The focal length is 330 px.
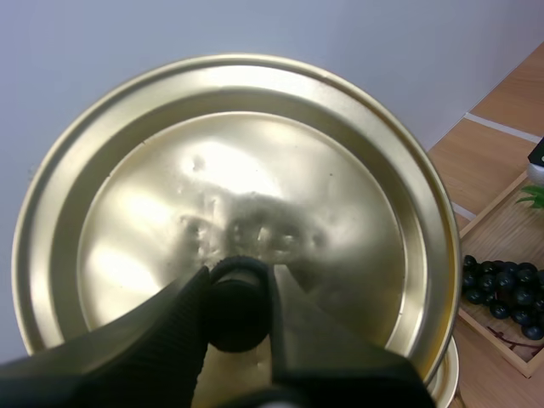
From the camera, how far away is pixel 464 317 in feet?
1.339

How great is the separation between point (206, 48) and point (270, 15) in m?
0.074

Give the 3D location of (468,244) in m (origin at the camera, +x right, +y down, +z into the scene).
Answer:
(0.272, 0.059, 0.467)

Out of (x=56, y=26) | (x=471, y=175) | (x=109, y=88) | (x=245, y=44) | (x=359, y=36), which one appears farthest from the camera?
(x=471, y=175)

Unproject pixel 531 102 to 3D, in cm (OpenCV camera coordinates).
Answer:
(42.7, -17.0, 55.0)

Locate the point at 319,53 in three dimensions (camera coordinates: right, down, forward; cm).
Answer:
(4.7, -17.0, 37.5)

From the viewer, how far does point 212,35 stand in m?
0.301

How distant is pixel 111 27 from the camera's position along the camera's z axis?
0.846ft

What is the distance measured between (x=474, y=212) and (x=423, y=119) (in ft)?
0.559

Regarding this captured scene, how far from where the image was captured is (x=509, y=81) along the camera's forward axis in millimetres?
594

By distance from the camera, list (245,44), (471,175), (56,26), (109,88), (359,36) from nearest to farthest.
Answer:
(56,26) → (109,88) → (245,44) → (359,36) → (471,175)

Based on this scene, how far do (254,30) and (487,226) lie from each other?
0.408m

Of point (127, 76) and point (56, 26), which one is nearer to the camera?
point (56, 26)

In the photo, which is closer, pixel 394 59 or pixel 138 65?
pixel 138 65

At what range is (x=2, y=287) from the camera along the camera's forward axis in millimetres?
320

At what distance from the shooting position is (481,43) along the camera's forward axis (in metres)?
0.523

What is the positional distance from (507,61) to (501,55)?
2.8cm

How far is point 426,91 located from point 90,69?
0.459m

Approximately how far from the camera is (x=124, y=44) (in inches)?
10.55

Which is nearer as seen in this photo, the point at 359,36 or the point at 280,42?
the point at 280,42

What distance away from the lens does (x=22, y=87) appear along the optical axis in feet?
0.813

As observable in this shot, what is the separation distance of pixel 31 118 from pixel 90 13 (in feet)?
0.311

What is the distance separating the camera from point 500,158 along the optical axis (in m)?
0.523
